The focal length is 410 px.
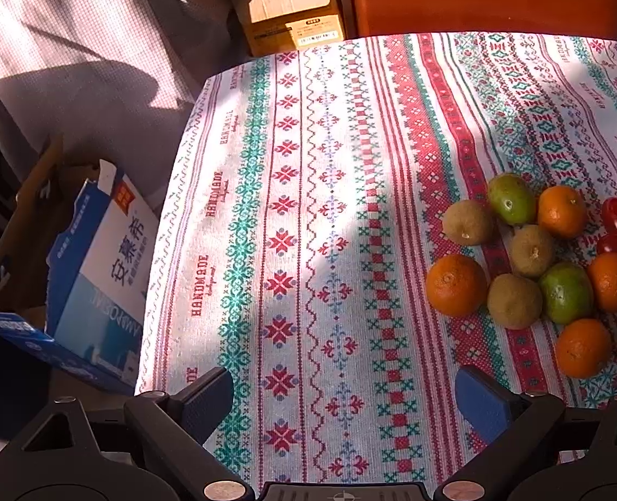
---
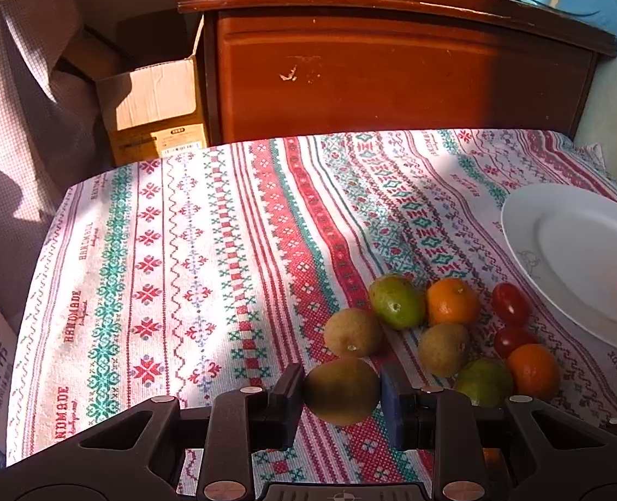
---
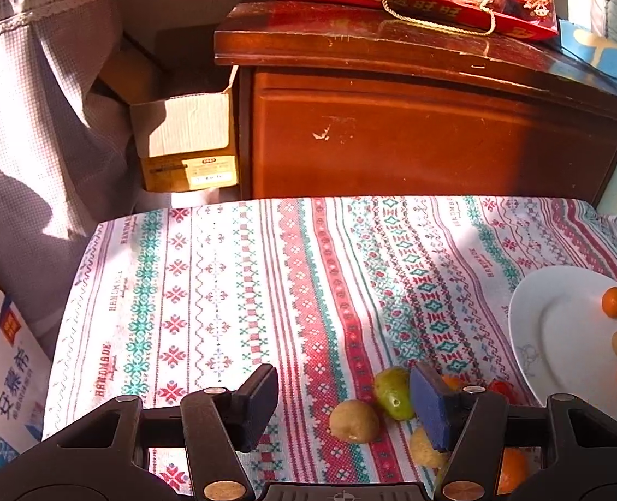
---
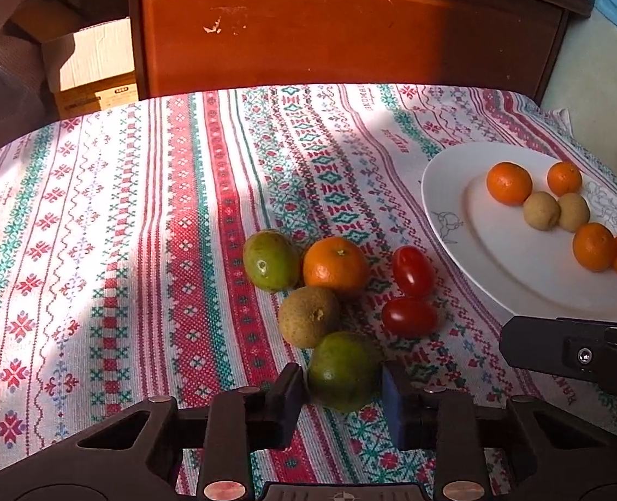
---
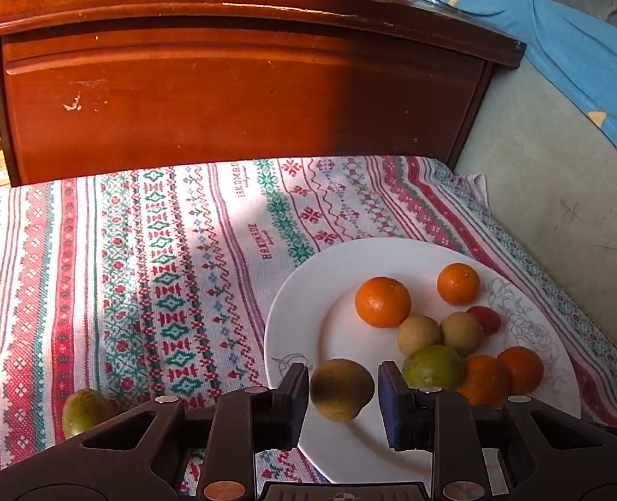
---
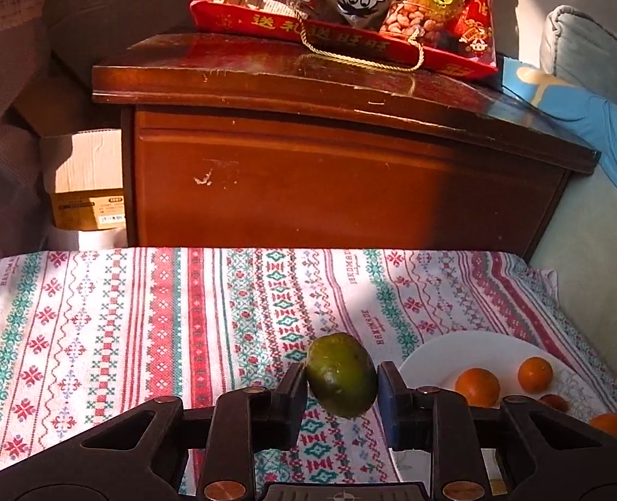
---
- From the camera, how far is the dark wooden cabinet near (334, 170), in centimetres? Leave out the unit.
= 34.8
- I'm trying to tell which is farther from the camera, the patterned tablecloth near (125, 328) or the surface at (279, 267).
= surface at (279, 267)
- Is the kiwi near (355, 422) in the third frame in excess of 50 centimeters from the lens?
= Nope.
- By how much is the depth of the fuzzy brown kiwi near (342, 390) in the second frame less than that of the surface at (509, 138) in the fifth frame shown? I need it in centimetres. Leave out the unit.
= 23.5
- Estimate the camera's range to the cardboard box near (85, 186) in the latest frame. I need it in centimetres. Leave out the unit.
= 43.6
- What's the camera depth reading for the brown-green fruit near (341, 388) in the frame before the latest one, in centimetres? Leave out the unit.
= 14.1
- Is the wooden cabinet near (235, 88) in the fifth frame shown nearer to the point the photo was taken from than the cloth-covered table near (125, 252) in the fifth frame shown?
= Nope.
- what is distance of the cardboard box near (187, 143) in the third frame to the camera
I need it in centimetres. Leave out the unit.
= 47.9
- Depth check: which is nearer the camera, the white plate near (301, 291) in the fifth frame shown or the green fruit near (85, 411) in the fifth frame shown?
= green fruit
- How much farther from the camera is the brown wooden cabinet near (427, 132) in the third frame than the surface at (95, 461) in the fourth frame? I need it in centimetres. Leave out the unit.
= 30.6
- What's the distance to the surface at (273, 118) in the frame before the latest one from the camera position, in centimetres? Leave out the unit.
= 33.4
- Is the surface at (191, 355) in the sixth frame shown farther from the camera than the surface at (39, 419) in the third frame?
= Nope.
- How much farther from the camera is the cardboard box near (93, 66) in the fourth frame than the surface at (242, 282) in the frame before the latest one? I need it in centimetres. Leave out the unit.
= 14.9
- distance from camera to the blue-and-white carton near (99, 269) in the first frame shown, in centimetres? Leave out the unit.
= 43.8
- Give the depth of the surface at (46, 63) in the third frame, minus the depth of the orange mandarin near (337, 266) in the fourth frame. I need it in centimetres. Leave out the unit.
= 14.2
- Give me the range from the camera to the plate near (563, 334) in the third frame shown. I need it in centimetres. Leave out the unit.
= 28.4
